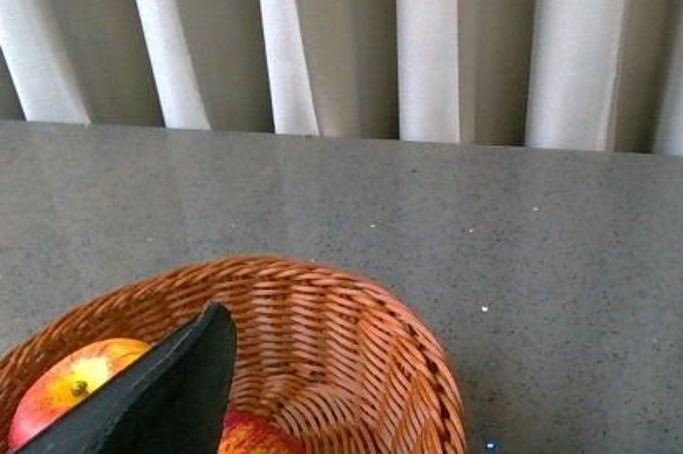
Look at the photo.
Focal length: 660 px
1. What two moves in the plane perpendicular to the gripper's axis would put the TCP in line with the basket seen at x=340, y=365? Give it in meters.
Aligning the claw with the basket seen at x=340, y=365 in the gripper frame takes 0.065 meters left and 0.213 meters down.
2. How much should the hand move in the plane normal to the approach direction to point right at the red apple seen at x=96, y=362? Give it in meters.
Move the gripper 0.173 meters left and 0.162 meters down.
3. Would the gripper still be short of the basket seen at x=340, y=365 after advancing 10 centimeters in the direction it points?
yes
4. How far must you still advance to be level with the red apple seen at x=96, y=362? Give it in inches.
Approximately 6.1 inches.
